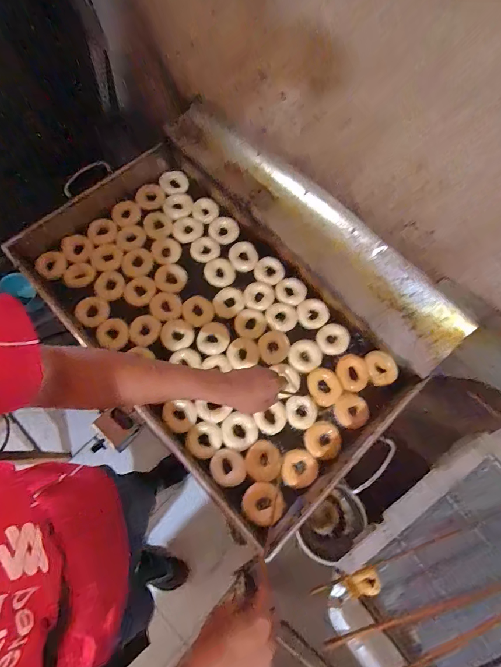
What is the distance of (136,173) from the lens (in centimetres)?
83.5

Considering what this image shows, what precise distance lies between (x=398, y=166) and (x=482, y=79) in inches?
6.28

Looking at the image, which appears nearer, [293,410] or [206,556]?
[293,410]

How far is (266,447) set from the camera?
0.714 m

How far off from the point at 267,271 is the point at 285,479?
47.3 cm

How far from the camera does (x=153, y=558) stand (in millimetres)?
1248

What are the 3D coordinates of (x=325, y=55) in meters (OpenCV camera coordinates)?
(0.114, -0.425, 0.519)

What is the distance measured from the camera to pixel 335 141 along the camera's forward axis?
0.608m

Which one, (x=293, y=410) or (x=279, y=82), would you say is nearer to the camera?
(x=279, y=82)

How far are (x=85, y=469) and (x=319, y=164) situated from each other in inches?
27.39

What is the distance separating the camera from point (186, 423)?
2.362 ft

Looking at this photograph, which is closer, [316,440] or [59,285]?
[316,440]

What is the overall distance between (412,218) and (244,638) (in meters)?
0.663

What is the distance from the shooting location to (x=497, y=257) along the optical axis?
0.542 meters

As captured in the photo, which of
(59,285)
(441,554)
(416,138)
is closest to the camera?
(416,138)

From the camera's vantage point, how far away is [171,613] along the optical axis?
45.00 inches

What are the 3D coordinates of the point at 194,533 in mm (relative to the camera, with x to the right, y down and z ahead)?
(-212, 758, 1288)

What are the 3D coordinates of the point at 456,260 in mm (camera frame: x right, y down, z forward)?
(366, -129, 605)

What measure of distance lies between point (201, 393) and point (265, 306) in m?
0.328

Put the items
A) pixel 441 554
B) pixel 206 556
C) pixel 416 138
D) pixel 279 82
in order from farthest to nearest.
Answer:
pixel 206 556 → pixel 441 554 → pixel 279 82 → pixel 416 138

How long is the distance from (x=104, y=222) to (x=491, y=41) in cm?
78.1

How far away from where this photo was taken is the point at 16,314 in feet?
1.187

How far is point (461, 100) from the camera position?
0.414m
